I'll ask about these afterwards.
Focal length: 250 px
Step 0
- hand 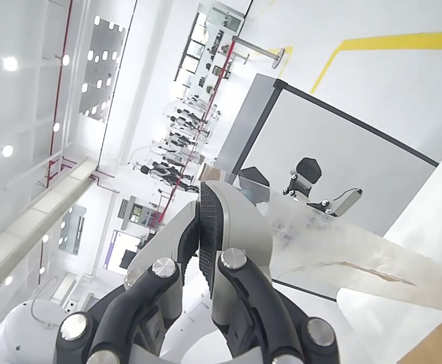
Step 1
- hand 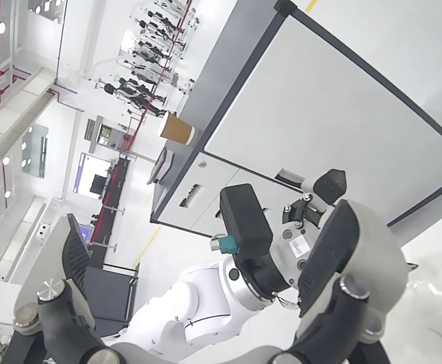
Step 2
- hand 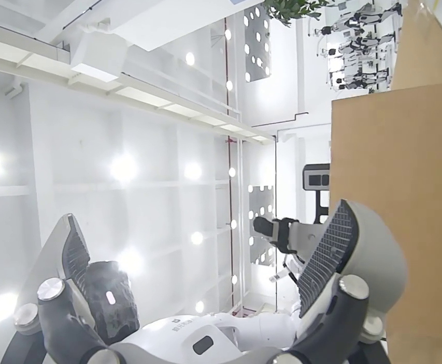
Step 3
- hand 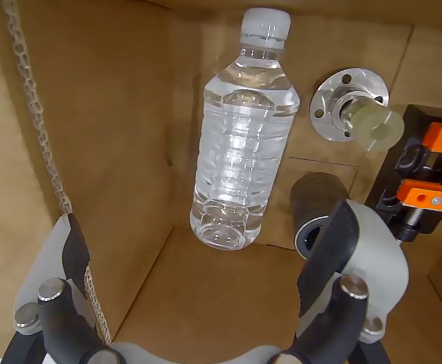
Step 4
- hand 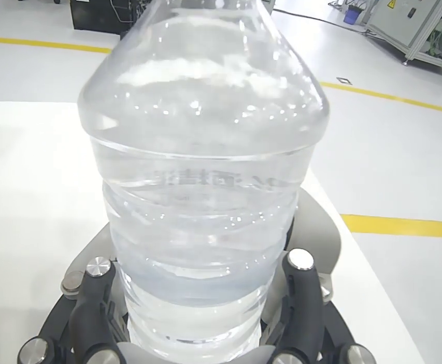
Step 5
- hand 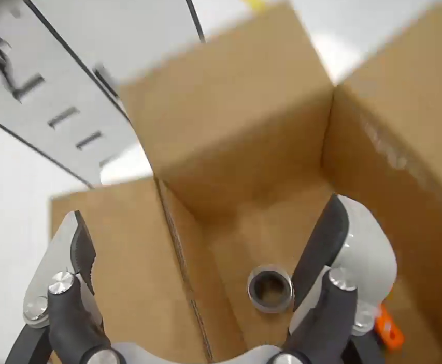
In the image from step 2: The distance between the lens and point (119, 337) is 62.8cm.
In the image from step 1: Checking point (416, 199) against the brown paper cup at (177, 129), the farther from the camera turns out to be point (416, 199).
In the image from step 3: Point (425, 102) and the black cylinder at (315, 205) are 11.7cm apart.
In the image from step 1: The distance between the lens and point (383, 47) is 134.0cm.
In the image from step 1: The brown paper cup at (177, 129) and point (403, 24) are 134.6cm apart.
